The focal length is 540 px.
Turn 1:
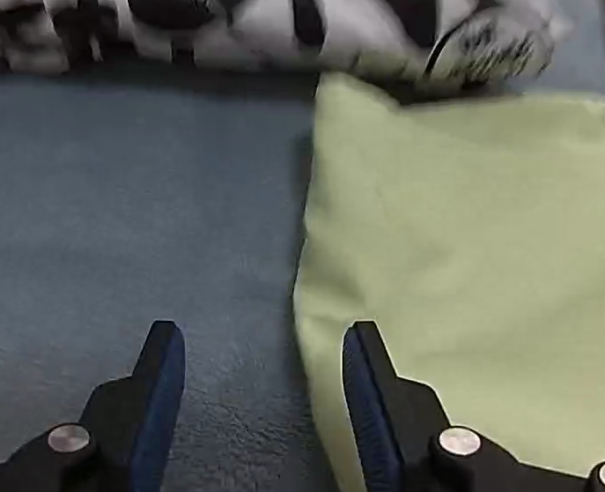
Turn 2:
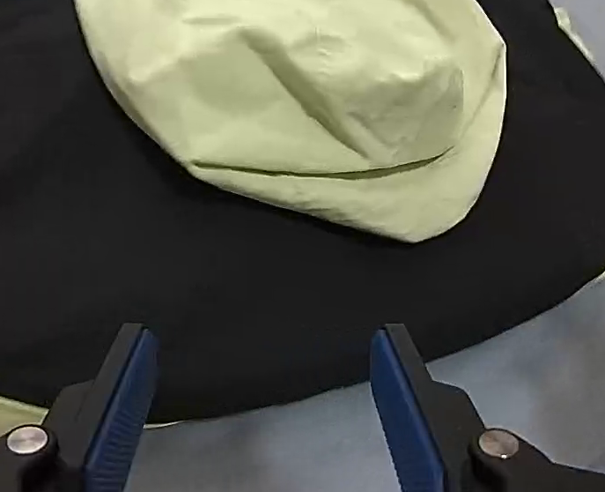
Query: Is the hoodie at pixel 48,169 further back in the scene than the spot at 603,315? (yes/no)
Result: No
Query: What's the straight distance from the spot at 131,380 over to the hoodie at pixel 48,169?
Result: 0.187 m
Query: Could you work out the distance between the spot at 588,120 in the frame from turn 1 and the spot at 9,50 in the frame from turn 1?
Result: 0.238 m
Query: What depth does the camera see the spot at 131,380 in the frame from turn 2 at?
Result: 0.103 m
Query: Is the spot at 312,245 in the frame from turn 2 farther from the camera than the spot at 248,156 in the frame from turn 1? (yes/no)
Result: Yes
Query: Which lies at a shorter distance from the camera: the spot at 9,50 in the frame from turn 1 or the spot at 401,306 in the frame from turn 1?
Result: The spot at 401,306 in the frame from turn 1
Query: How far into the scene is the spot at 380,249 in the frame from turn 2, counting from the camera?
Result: 0.298 m
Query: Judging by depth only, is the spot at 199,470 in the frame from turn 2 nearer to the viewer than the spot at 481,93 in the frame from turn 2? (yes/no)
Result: Yes
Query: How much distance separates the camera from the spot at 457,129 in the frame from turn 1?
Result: 0.188 m
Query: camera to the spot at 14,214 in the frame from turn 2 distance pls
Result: 0.237 m
